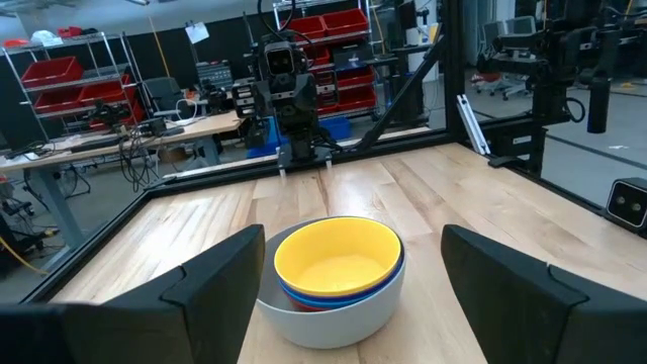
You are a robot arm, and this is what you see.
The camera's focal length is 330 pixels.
Prompt: The gripper needs to line up with the grey bowl located at (331, 329); what side-to-side move does that take?
Response: 7 mm left

Prompt: Quick check: fingertips to the grey bowl located at (331, 329), along the approach axis, how far?
Response: 119 mm

Prompt: I need the distance between the fingertips and the yellow bowl located at (336, 258).
Response: 287 mm

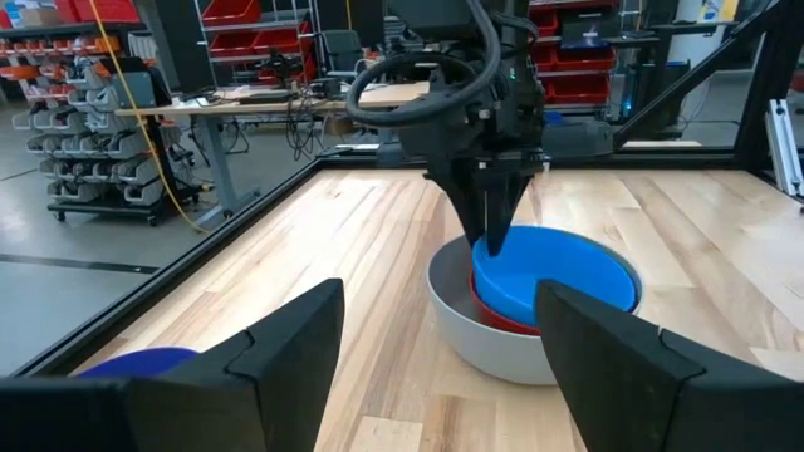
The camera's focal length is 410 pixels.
Prompt: The gripper needs to line up with the light blue bowl located at (545, 252); what side-to-side move does that take?
Response: 109 mm right

Prompt: Quick check: fingertips to the light blue bowl located at (545, 252), along the approach axis, how far?
Response: 224 mm

